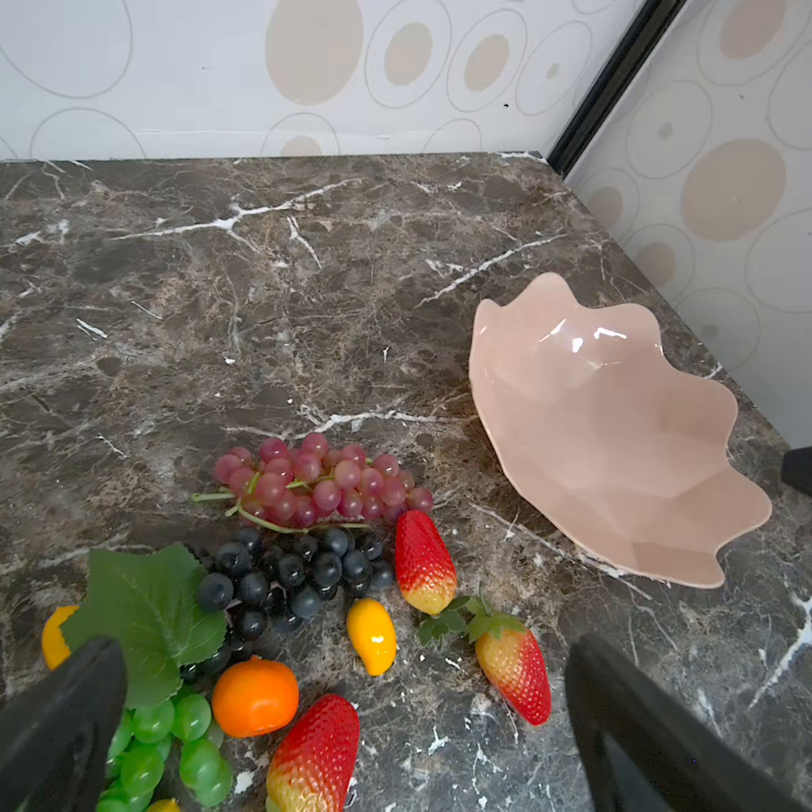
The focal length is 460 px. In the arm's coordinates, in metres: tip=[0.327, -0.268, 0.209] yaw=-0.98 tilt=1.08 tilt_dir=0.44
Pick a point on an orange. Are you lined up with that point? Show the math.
Orange: at (255, 695)
Going straight down, the gripper lands at: (252, 706)
Error right in the image ≈ 0.001 m
Error up in the image ≈ 0.004 m
Image right, in the arm's axes = (cos(yaw), sin(yaw)) = (cos(-0.98), sin(-0.98)) = (0.557, -0.830)
Image up, in the arm's axes = (-sin(yaw), cos(yaw)) = (0.830, 0.557)
Move = error right × image right + error up × image up = 0.001 × (0.557, -0.830) + 0.004 × (0.830, 0.557) = (0.004, 0.001) m
Goal = tip + move = (0.327, -0.268) + (0.004, 0.001) = (0.331, -0.267) m
Length of the move = √(0.004² + 0.001²) = 0.004 m
Lined up (within 0.02 m)? 0.004 < 0.02, so yes
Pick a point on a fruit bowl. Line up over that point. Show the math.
Fruit bowl: at (607, 430)
Going straight down, the gripper lands at: (252, 706)
Error right in the image ≈ 0.302 m
Error up in the image ≈ 0.199 m
Image right, in the arm's axes = (cos(yaw), sin(yaw)) = (cos(-0.98), sin(-0.98)) = (0.557, -0.830)
Image up, in the arm's axes = (-sin(yaw), cos(yaw)) = (0.830, 0.557)
Move = error right × image right + error up × image up = 0.302 × (0.557, -0.830) + 0.199 × (0.830, 0.557) = (0.333, -0.140) m
Goal = tip + move = (0.327, -0.268) + (0.333, -0.140) = (0.660, -0.408) m
Length of the move = √(0.333² + (-0.140)²) = 0.361 m
Lined up to begin with (within 0.02 m)? 0.361 ≥ 0.02, so no
